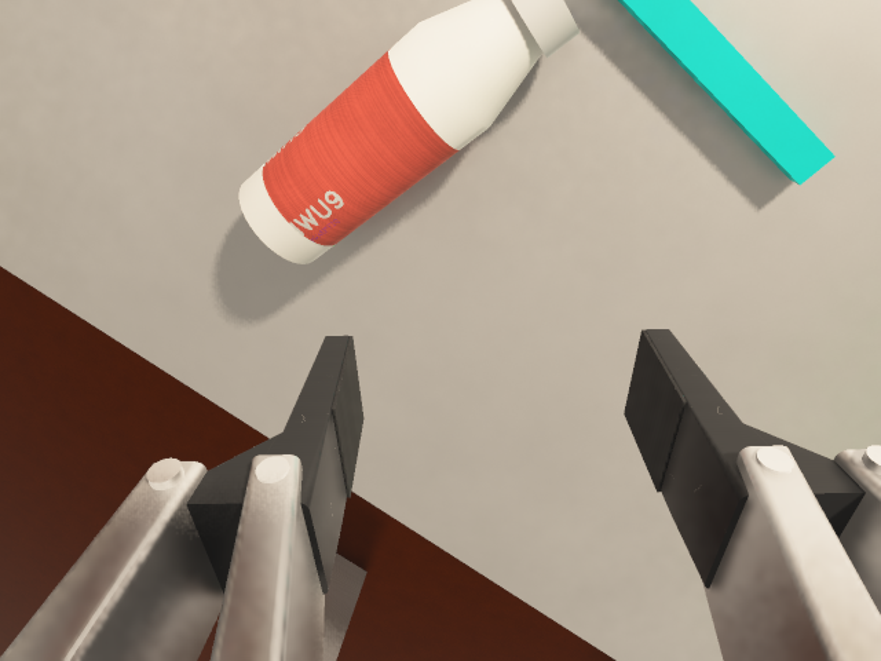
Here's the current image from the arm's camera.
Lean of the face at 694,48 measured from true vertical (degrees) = 90°
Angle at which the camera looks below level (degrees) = 61°
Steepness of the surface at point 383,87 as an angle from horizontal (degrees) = 32°
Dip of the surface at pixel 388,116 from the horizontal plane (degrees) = 7°
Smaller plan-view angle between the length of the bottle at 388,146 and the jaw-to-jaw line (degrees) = 36°
